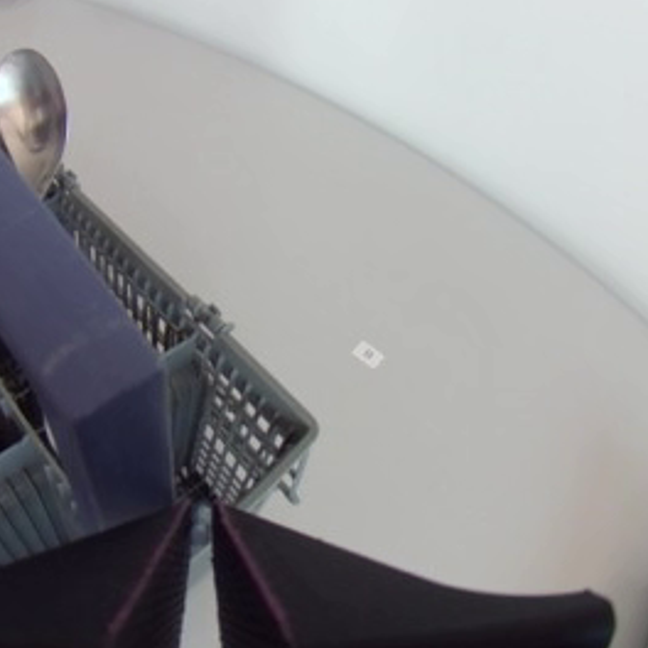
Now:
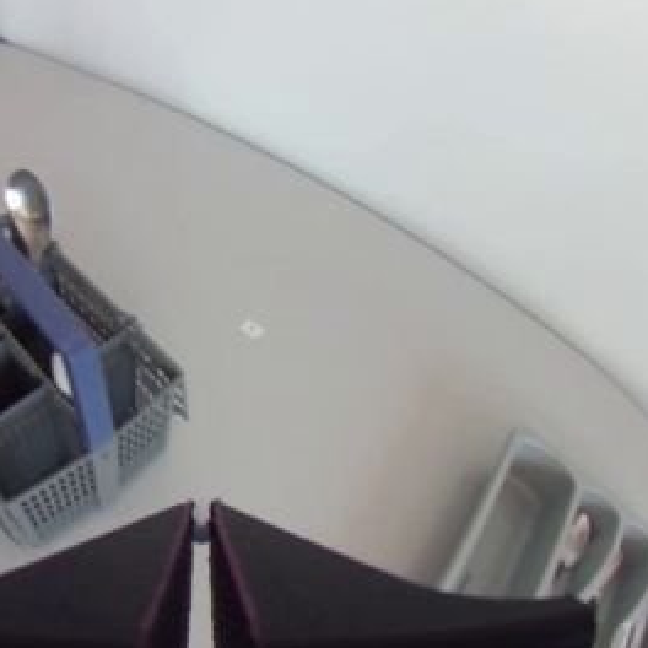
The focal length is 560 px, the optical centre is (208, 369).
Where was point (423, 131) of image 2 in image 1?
[586, 109]
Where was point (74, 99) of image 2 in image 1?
[127, 45]
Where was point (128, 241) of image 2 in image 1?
[191, 213]
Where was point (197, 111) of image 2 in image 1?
[283, 69]
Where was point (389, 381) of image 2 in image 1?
[557, 446]
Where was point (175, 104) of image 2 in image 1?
[255, 60]
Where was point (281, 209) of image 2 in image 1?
[399, 193]
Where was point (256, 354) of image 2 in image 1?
[381, 396]
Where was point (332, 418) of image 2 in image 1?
[490, 502]
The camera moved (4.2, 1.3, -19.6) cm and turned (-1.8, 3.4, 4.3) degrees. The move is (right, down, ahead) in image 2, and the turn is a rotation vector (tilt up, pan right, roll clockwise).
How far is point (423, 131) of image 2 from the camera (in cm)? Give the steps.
Same point in image 1: (586, 109)
Lens distortion: too large to triangulate
Estimated depth: about 57.6 cm
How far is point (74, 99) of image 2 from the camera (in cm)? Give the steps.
Same point in image 1: (127, 45)
Lens distortion: too large to triangulate
Estimated depth: about 75.8 cm
